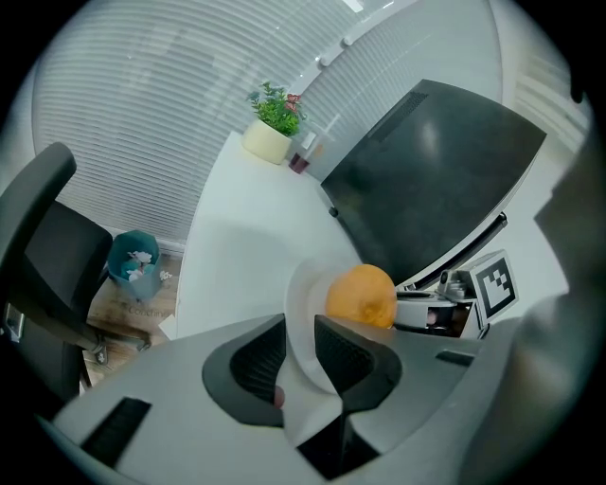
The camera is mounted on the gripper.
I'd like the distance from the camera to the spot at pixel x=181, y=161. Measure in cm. 36.8 cm
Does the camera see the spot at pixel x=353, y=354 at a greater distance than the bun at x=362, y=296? no
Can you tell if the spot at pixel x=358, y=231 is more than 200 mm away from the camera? yes
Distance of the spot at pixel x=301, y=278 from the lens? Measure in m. 0.155 m
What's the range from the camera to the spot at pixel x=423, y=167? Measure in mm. 201 mm
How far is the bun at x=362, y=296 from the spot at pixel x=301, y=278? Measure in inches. 2.7 in
